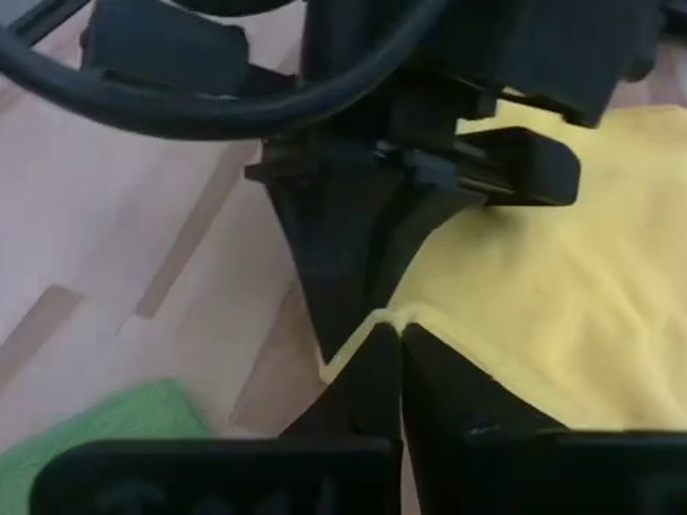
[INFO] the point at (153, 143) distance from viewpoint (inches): 9.2
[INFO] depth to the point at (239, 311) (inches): 7.5
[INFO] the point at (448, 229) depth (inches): 8.8
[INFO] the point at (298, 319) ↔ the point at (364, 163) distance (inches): 3.0
